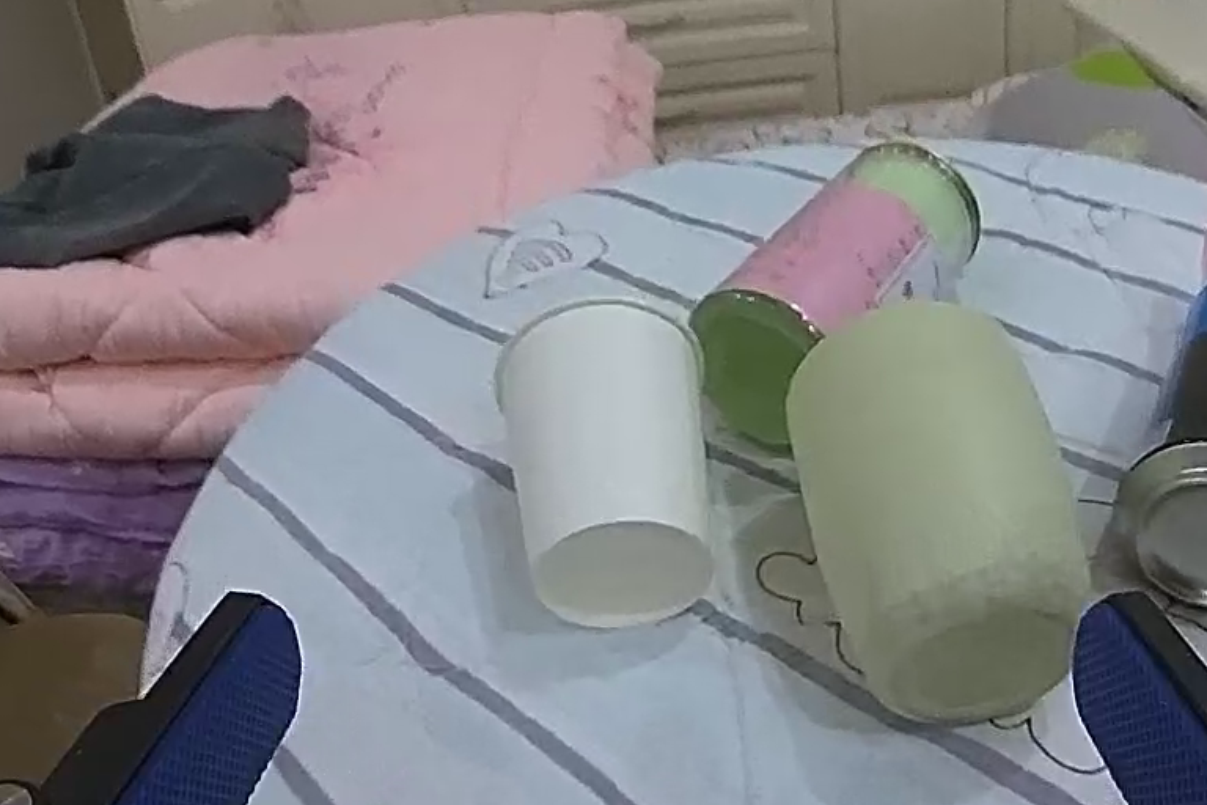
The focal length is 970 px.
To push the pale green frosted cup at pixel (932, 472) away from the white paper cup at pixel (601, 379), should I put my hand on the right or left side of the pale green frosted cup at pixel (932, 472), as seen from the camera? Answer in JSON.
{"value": "left"}
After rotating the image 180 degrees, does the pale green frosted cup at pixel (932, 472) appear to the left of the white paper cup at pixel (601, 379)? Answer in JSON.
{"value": "yes"}
